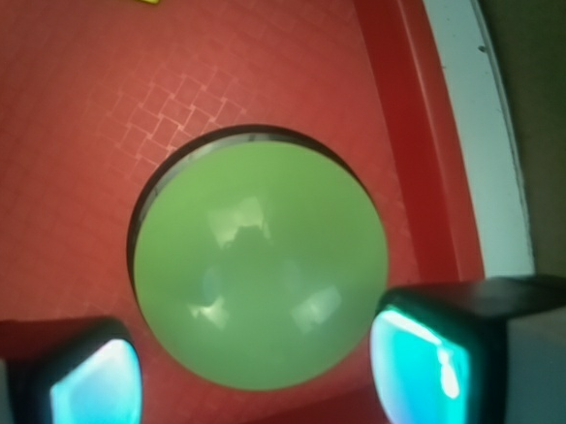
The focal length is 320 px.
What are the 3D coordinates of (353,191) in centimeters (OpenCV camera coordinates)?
(1.9, -0.6, 8.8)

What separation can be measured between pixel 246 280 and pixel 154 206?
31 millimetres

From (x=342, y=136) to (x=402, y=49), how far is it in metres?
0.035

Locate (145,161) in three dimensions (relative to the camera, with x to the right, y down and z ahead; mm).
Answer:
(-49, -18, 111)

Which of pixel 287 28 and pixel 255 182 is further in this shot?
pixel 287 28

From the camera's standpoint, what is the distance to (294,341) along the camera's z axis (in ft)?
0.286

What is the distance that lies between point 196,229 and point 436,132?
0.272ft

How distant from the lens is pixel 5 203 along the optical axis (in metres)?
0.103

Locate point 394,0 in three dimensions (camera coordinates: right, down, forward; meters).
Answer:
(0.037, -0.069, 0.104)

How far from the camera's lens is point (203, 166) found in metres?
0.081

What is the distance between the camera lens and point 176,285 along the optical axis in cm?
8.1

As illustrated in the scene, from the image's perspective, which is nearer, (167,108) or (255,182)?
(255,182)

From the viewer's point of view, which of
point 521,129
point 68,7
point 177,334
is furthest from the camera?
point 521,129

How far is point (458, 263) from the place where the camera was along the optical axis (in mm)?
111

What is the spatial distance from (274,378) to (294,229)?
0.138 ft

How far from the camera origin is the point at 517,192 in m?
0.138

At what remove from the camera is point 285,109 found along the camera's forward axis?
0.386ft

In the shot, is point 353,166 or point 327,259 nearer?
point 327,259

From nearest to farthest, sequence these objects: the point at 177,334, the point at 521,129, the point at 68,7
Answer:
the point at 177,334 → the point at 68,7 → the point at 521,129

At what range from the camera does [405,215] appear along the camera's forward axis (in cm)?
12.7

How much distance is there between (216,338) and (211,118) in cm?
7.4

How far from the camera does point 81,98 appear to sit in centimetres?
10.6

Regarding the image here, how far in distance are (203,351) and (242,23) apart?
0.363 feet
